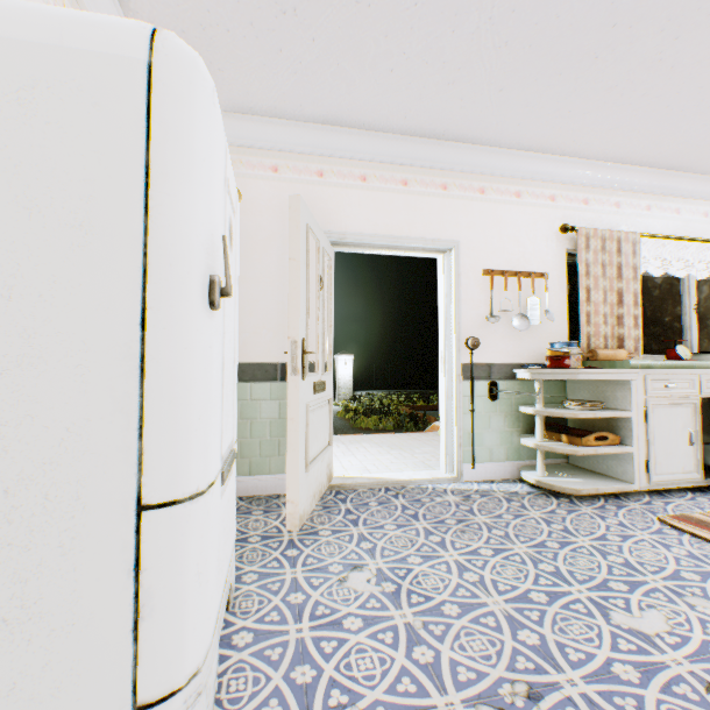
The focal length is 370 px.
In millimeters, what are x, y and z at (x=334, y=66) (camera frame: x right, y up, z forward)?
(-145, 2047, 2629)

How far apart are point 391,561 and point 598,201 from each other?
4.15m

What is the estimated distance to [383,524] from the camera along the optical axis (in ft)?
8.39

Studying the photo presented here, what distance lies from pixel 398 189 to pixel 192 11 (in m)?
1.97

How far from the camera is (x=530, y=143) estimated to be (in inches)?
140

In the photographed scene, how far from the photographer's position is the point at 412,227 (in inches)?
139

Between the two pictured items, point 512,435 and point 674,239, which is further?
point 674,239

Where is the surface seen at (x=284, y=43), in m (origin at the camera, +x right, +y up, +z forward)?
(-0.46, 2.05, 2.44)

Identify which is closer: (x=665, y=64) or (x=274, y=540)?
(x=274, y=540)

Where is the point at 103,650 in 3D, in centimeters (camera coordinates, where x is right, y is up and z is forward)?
(-60, -70, 89)

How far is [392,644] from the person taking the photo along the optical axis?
1446 millimetres

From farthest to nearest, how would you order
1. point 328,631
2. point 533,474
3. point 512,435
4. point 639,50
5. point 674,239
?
point 674,239, point 512,435, point 533,474, point 639,50, point 328,631

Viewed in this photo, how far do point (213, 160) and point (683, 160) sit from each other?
16.0 ft

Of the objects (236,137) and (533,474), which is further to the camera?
(533,474)

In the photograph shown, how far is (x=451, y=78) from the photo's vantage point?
2.74m

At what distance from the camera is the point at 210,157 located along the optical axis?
108 cm

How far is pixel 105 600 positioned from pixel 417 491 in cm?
267

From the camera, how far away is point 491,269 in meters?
3.63

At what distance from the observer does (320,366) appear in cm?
292

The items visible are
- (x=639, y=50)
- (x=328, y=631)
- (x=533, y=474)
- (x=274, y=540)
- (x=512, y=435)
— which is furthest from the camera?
(x=512, y=435)

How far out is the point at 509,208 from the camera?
3765mm

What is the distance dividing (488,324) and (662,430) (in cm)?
167

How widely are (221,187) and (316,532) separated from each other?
2.09 meters
